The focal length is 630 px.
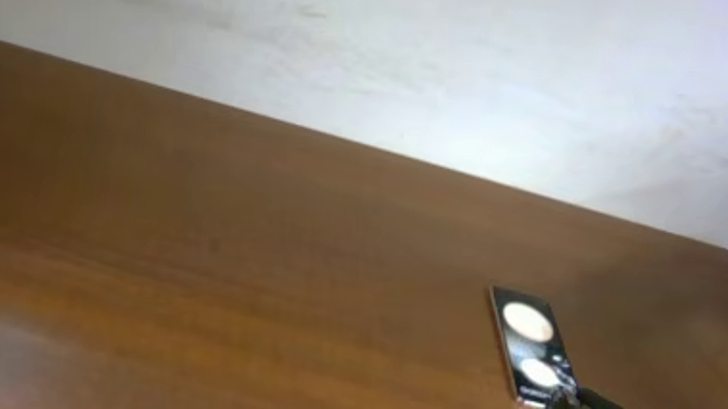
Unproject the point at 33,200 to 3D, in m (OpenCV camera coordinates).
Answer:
(-0.347, -0.004, 0.612)

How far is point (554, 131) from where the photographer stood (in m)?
0.95

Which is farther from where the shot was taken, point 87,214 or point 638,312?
point 638,312

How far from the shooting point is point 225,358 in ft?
1.76

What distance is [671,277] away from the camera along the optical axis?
0.93 m

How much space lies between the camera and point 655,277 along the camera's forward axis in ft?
2.99

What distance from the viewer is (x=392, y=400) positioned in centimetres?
56.8

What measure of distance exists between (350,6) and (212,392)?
1.828 ft

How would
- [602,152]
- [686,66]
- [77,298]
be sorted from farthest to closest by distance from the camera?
[602,152], [686,66], [77,298]

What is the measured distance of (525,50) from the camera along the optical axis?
88.6cm

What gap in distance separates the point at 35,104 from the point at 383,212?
0.47m

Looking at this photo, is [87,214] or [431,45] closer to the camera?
[87,214]

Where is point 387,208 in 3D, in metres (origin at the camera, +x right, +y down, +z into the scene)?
(0.027, 0.005, 0.833)

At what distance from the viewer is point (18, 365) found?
1.496 ft

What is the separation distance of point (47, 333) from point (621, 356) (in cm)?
60.1

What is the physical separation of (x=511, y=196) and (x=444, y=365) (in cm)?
40.9

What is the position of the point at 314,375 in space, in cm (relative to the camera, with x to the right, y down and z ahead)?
(-4.6, 15.3, 56.0)

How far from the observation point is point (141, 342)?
517 mm

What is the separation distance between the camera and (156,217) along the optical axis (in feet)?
2.16

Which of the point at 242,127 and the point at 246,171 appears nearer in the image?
the point at 246,171

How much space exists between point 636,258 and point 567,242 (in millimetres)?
107

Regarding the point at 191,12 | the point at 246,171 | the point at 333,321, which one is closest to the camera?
the point at 333,321

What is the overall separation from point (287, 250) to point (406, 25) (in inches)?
14.56
